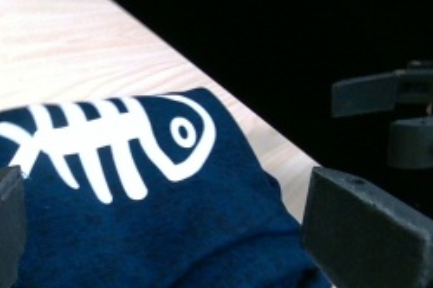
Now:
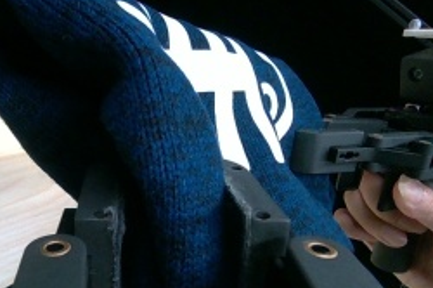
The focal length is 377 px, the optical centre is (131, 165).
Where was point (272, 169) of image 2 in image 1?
moved
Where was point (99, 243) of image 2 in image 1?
on the gripper
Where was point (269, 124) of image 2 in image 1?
moved
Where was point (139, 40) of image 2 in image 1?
moved
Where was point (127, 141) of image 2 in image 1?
moved
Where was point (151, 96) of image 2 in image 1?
moved
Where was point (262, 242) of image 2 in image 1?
on the gripper
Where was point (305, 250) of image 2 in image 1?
on the gripper
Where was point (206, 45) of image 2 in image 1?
moved
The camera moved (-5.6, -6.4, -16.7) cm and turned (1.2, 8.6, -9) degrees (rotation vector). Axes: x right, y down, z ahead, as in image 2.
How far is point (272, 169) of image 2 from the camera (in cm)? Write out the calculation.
Match in image 1: it moved, so can't triangulate
Estimated depth ≈ 14.9 cm
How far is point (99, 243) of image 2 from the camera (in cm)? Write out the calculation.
Match in image 1: it moves with the camera, so can't triangulate
Estimated depth ≈ 7.6 cm
